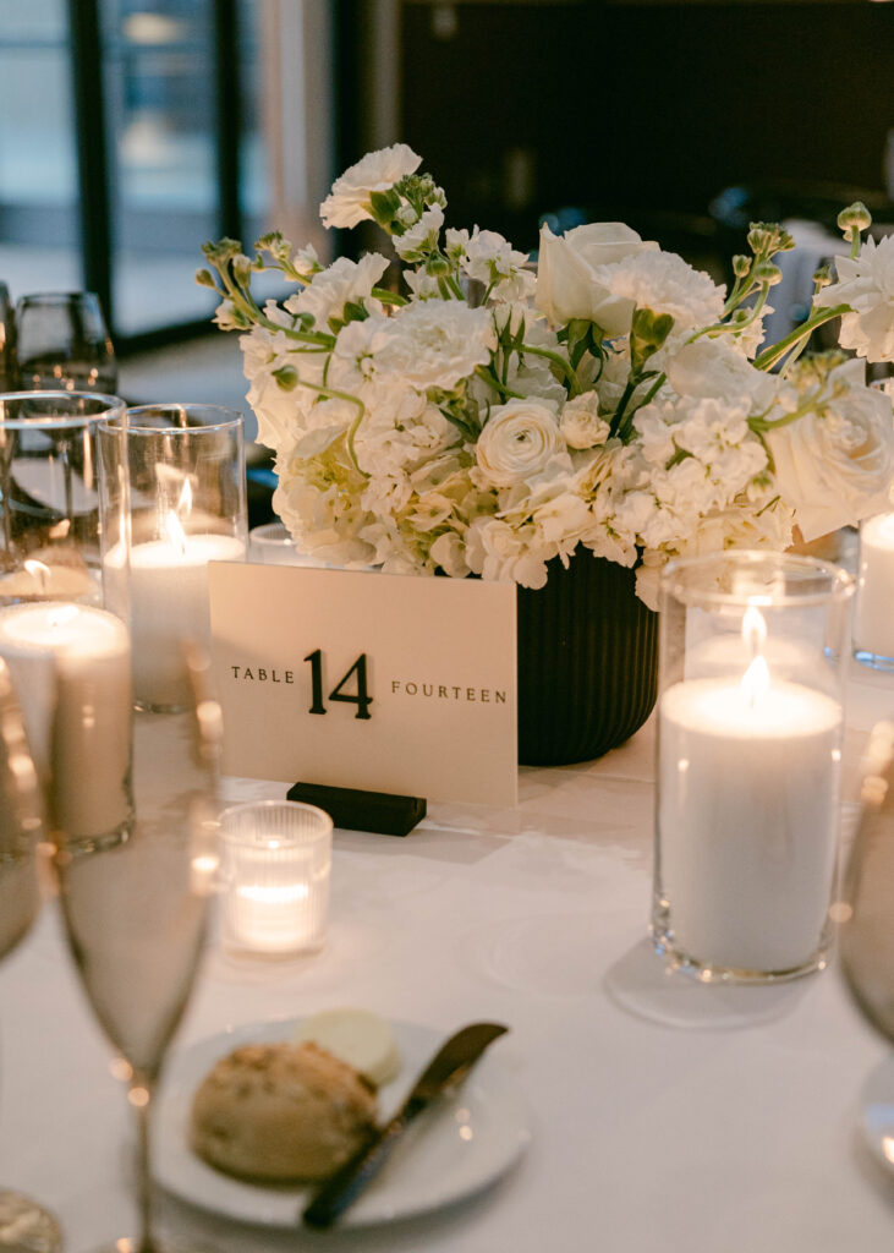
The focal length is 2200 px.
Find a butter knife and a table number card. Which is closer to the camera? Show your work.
Butter knife: pixel (400, 1123), depth: about 90.3 cm
Table number card: pixel (367, 680), depth: about 124.5 cm
Compare the depths: 90.3 < 124.5
Answer: butter knife
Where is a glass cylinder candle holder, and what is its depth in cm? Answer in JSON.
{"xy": [749, 762], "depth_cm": 104.5}
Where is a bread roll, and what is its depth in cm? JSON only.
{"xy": [280, 1112], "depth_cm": 87.8}
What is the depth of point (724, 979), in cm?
106.4
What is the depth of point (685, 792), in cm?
106.2
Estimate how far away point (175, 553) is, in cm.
142.3
